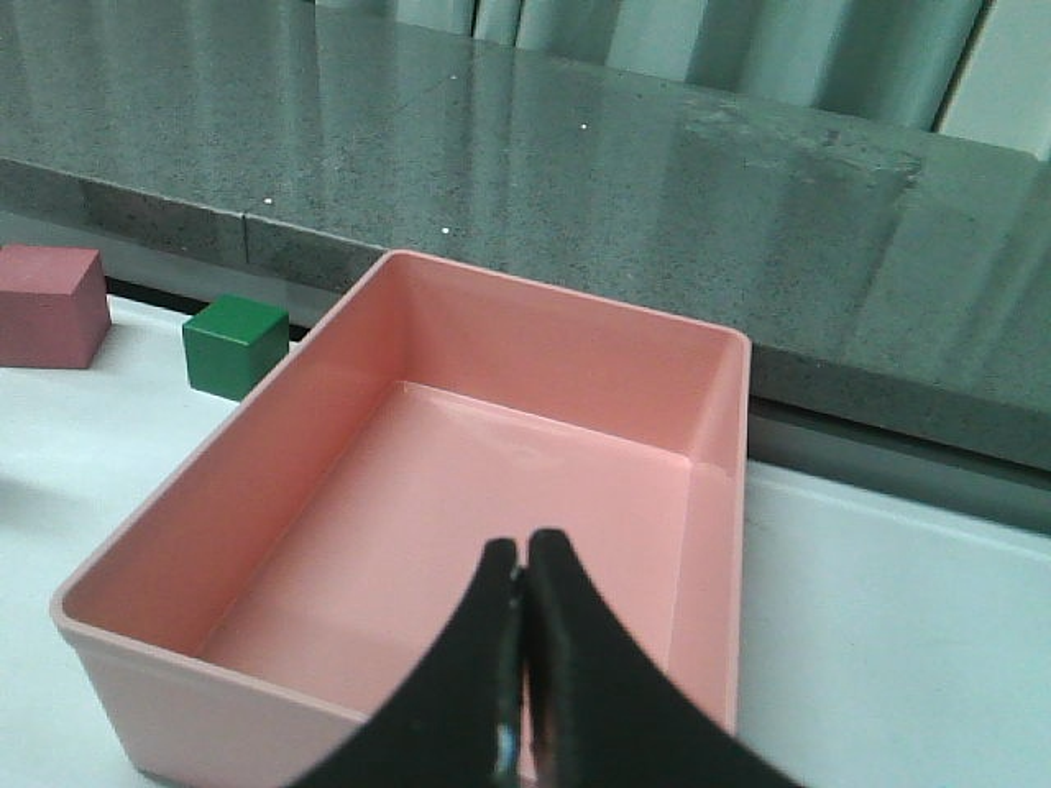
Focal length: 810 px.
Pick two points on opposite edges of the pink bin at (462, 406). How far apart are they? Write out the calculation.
Physical size: about 25.4 cm
Edges: (135, 512), (741, 536)
Size in the image = sqrt((741 - 135)^2 + (536 - 512)^2) = 606 px
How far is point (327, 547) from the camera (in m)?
0.44
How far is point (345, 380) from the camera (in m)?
0.48
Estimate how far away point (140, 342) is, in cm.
58.4
